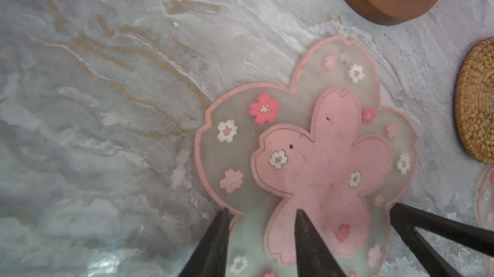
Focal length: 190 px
With the gripper held still, toward which side of the image should the rattan coaster @ (490,92) be moved to come in line with it?
[A] right
[B] left

B

Does the gripper undershoot the rattan coaster @ (490,92) with its fingertips when it advances 220 millimetres in its pointing direction?
[A] No
[B] Yes

A

